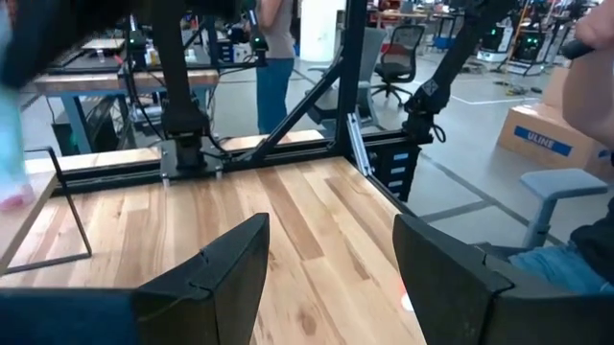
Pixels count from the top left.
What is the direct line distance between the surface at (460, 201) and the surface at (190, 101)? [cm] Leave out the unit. 218.0
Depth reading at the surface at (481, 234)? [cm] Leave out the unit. 197.5
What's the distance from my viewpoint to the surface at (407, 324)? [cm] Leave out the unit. 39.2
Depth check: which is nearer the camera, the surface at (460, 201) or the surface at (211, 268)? surface at (211, 268)
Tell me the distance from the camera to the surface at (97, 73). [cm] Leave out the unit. 153.0
